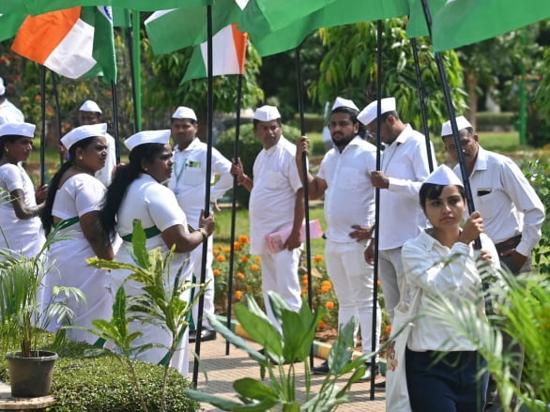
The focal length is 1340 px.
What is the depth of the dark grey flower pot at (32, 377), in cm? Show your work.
Edge pixels: (6, 357), (58, 357)
Real size ≈ 25.5 cm
Apparent size = 58 - 6 = 52 px
Distance = focal length × real size / apparent size = 1340 × 25.5 / 52 = 657.1 cm
